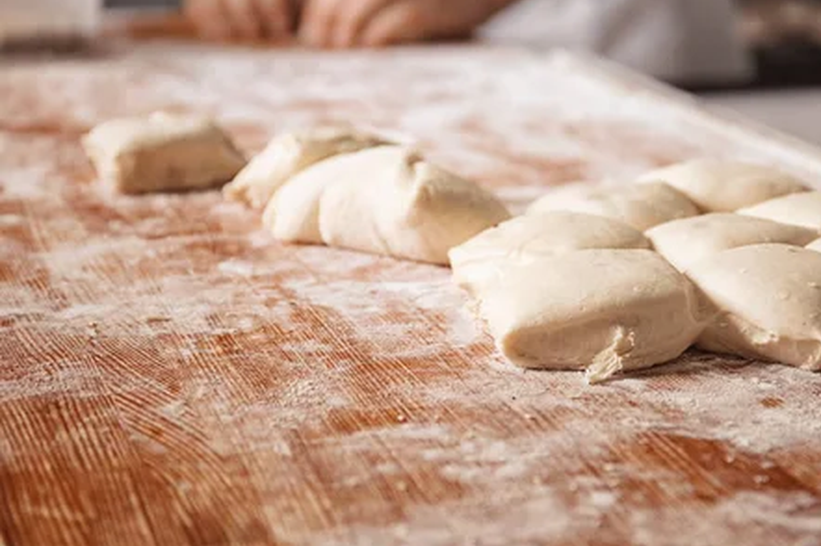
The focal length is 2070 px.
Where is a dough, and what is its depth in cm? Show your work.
Location: (593, 312)
Edges: (480, 314), (701, 311)
Size in the image = sqrt((701 - 480)**2 + (314 - 311)**2) = 221 px
True size ~ 10.0 cm
Distance = focal length * true size / size in the image = 2070 * 10.0 / 221 = 93.7 cm
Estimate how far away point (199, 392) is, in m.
0.912
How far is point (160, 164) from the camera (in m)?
1.122
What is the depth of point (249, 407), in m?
0.901
